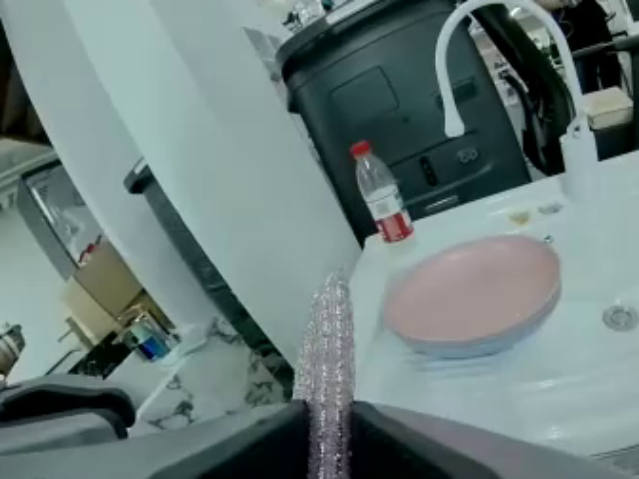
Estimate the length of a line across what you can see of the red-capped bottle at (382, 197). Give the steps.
Actual span ≈ 19.5 cm
Edge pixels: (357, 142), (401, 239)
Span in pixels = √((401 - 357)² + (239 - 142)²) = 107 px
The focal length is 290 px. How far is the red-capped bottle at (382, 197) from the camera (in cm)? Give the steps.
Distance from the camera = focal length · actual span / span in pixels = 290 · 19.5 / 107 = 52.9 cm
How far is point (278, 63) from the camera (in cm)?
66.9
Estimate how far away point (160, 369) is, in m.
0.62
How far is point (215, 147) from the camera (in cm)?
43.8
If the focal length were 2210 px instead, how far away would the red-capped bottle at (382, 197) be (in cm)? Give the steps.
Distance from the camera = focal length · actual span / span in pixels = 2210 · 19.5 / 107 = 402.8 cm
